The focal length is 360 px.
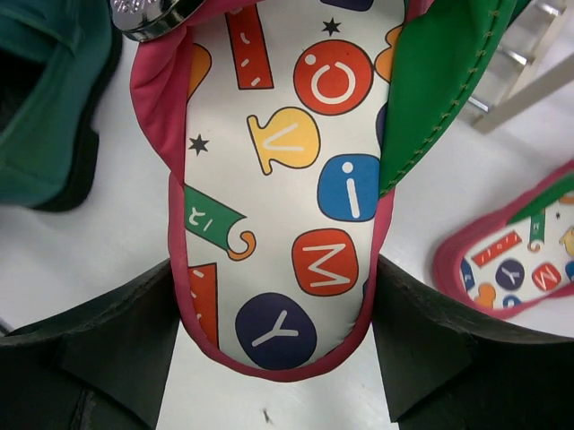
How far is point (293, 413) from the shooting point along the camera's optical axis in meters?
0.321

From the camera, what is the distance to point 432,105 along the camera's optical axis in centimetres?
9.8

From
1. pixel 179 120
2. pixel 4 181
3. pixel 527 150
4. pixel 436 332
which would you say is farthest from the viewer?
pixel 527 150

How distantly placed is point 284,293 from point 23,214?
0.348m

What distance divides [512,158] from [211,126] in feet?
1.091

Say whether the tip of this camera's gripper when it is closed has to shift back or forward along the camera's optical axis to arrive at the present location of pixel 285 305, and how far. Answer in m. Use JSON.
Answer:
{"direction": "back", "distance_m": 0.033}

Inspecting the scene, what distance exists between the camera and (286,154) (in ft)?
0.369

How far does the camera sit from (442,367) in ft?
0.241

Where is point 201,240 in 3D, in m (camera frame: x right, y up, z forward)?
(-0.029, -0.008, 0.116)

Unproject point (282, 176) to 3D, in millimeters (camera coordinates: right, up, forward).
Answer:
(-2, 13, 113)

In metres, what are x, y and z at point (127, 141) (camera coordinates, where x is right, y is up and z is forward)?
(-0.160, 0.075, 0.350)

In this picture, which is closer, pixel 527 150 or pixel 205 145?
pixel 205 145

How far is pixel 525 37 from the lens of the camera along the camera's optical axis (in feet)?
1.134

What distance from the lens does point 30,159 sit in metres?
0.275

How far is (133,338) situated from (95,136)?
12.32 inches

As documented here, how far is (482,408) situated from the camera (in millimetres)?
62

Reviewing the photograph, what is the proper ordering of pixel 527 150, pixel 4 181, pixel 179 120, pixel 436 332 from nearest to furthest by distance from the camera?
pixel 436 332 < pixel 179 120 < pixel 4 181 < pixel 527 150

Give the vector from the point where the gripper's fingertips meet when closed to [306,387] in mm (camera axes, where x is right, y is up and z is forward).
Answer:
(21, -137, 174)

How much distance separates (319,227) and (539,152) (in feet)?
1.083

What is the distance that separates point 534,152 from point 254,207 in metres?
0.341

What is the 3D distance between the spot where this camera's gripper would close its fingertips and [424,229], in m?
0.228

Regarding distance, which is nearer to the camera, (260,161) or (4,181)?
(260,161)

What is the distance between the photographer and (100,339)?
0.078m

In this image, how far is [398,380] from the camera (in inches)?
4.06

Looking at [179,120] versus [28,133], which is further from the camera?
[28,133]

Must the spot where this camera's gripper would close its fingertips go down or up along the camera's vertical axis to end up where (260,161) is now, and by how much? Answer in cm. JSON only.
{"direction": "up", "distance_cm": 3.7}

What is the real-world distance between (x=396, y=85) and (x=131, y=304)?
3.83 inches
